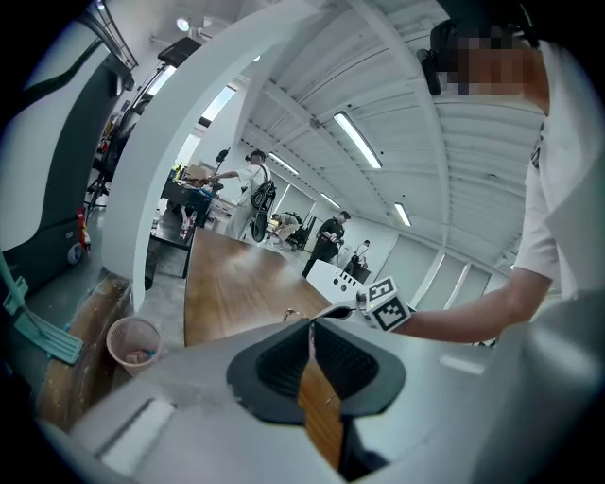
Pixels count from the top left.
**checking depth order, point (231, 174) or point (424, 286) nearer the camera?**
Point (231, 174).

**Let me know the depth of point (200, 146). Use m.**
Around 3.64 metres.

**whether point (347, 140) is farther from the viewer than point (215, 320)
True or false?**
True.

